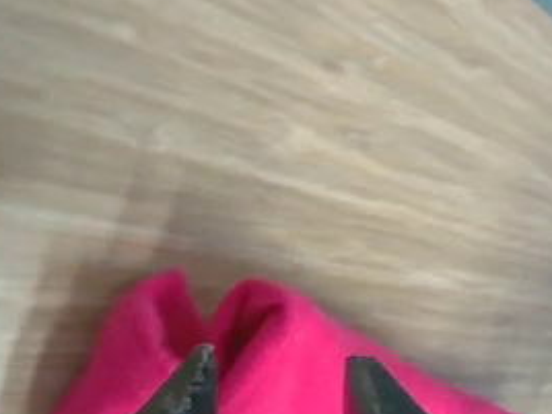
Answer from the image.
Depth to the spot at column 104, row 384, please. Give it in mm. A rough figure will do. Spell it out.
one hundred eighty-two millimetres
Tell me how far into the scene the spot at column 91, row 71 sits, measured from the camera. Give it in mm. A rough figure will do. Spell it out.
one hundred seventy-four millimetres
The spot at column 355, row 36 further away than the spot at column 153, row 44?
yes
Estimate the distance between the camera and the spot at column 382, row 369. Give it in mm. A rough figure will do. Spell it out.
one hundred thirty-three millimetres
is the spot at column 515, row 353 further away than 200 millimetres from cam
yes
